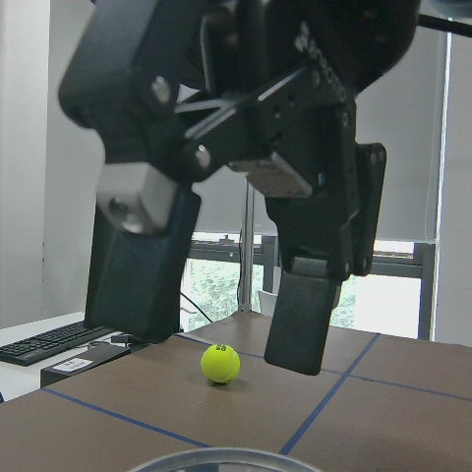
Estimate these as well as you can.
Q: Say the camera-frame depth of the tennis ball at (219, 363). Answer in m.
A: 0.784 m.
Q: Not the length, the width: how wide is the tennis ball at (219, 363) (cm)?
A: 6.7 cm.
